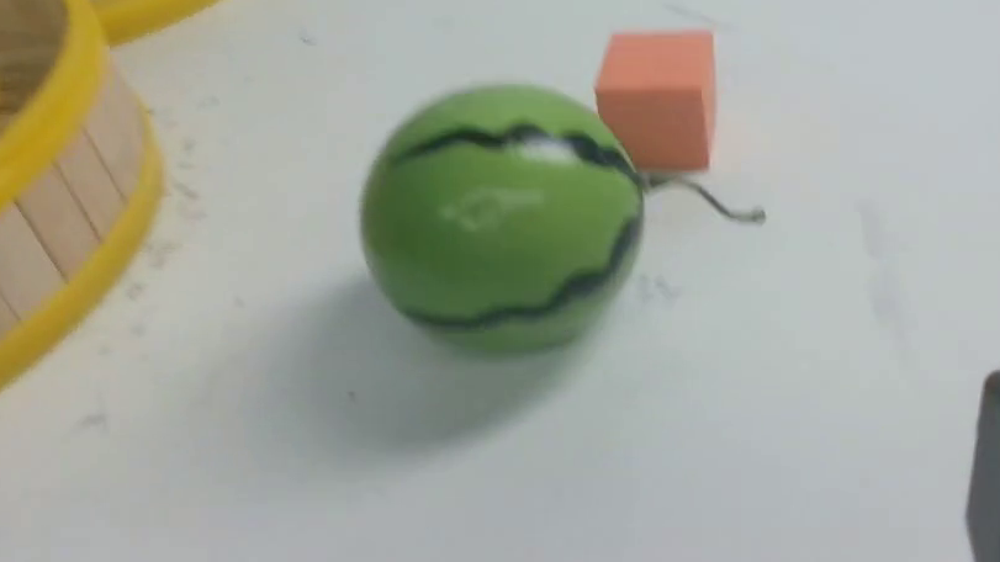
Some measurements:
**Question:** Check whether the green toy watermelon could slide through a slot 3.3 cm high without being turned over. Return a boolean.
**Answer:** False

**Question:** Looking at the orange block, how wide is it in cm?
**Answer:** 3.7 cm

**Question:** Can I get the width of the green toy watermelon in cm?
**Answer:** 7.1 cm

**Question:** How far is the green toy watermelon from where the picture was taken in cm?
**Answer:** 26.9 cm

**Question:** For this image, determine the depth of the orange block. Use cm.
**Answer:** 35.1 cm

